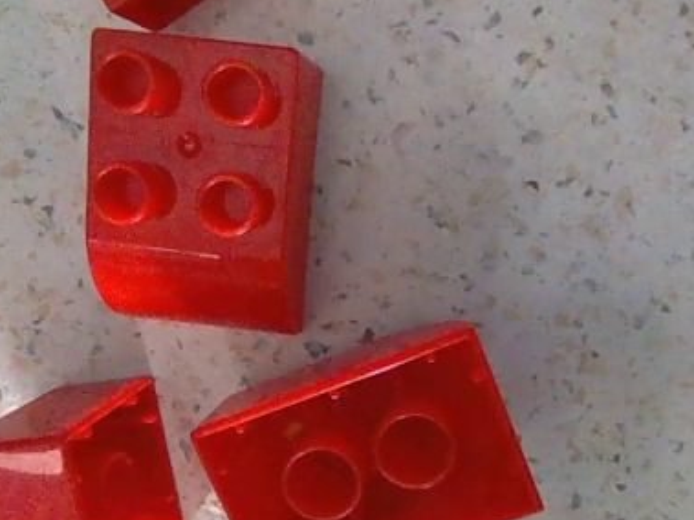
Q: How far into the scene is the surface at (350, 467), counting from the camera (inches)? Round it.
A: 4 inches
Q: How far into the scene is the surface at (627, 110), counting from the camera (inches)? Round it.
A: 5 inches
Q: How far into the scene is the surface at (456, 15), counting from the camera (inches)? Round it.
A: 5 inches
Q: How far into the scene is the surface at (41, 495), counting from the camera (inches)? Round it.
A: 4 inches
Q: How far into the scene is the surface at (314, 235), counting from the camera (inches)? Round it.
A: 5 inches
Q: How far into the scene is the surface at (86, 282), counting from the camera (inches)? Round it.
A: 5 inches
